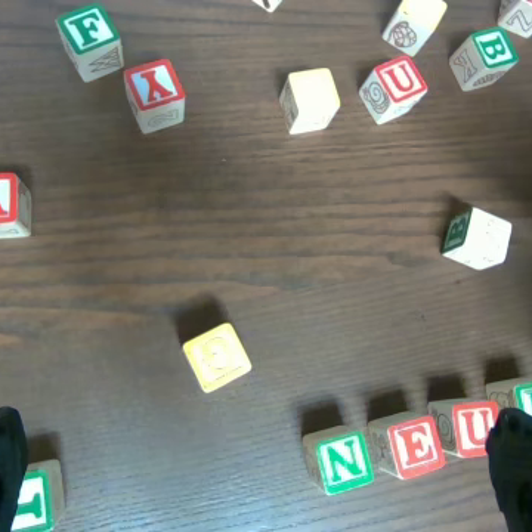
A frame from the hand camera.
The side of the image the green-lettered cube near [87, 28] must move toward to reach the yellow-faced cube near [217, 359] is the right.
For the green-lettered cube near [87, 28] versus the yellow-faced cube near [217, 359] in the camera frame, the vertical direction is up.
